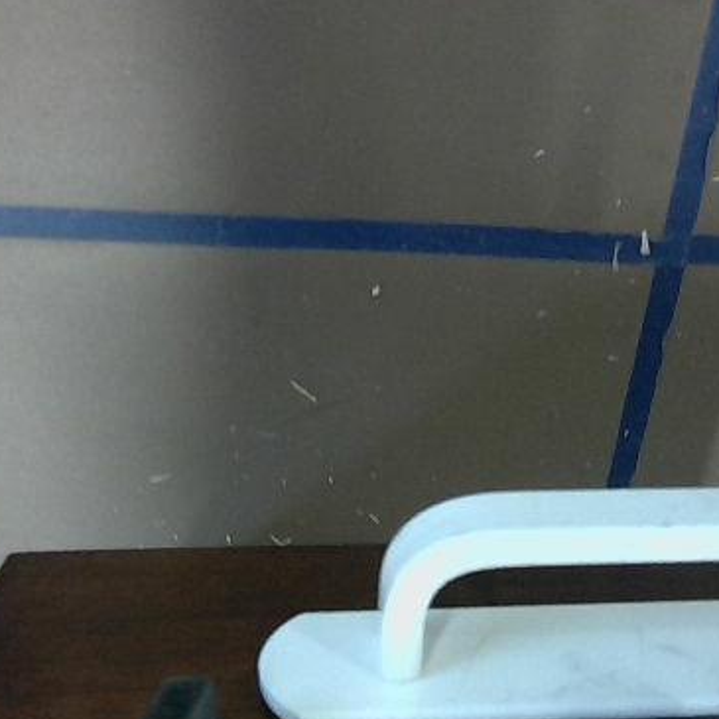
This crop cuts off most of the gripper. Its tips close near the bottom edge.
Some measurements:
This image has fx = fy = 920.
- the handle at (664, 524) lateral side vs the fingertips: right
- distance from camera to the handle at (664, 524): 0.156 metres
